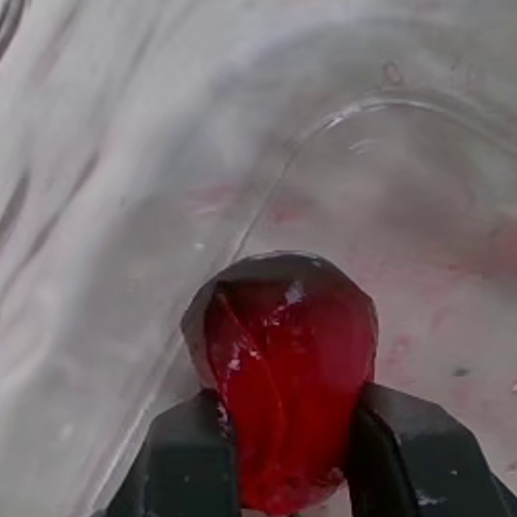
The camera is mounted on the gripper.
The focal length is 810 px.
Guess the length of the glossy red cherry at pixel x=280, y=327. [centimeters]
~3.0 centimeters
